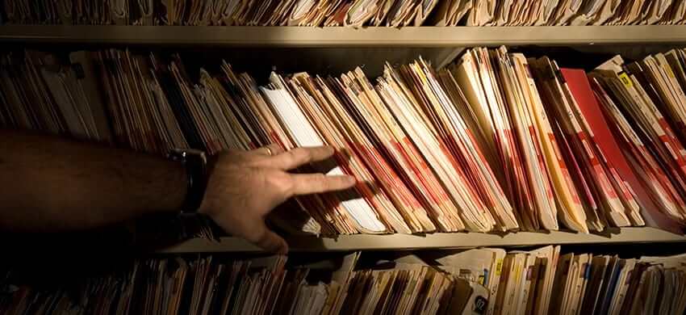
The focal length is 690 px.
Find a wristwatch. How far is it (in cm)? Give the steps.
Pixel: (192, 176)
Endpoints: (189, 149), (196, 212)
Apparent span = √((196 − 189)² + (212 − 149)²) = 63 px
Physical span ≈ 6.8 cm
Depth = focal length × physical span / apparent span = 690 × 6.8 / 63 = 74.5 cm
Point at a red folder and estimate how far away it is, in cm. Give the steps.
Pixel: (615, 149)
Endpoints: (565, 69), (679, 233)
Apparent span = √((679 − 565)² + (233 − 69)²) = 200 px
Physical span ≈ 24.0 cm
Depth = focal length × physical span / apparent span = 690 × 24.0 / 200 = 82.8 cm
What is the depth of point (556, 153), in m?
0.810
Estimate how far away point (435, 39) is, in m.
0.805
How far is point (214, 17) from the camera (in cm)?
76.2
